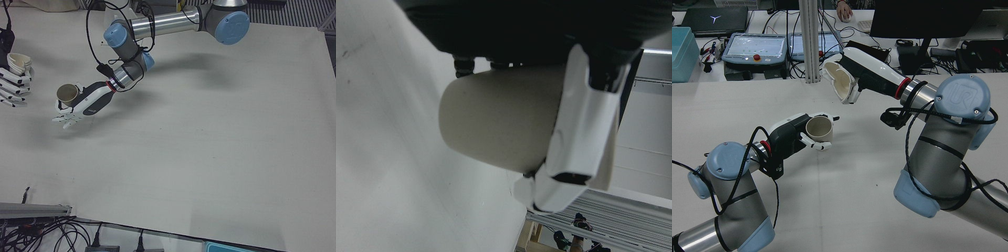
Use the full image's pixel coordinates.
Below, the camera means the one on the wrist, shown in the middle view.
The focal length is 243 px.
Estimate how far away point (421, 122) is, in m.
0.328
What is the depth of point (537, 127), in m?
0.111
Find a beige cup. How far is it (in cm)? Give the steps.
Position in the image: (498, 123)
Endpoints: (487, 163), (506, 69)
Apparent span = √((506 - 487)² + (163 - 69)²) = 96 px
True span ≈ 5.1 cm
Depth = focal length × true span / apparent span = 243 × 5.1 / 96 = 12.9 cm
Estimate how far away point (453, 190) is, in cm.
44.8
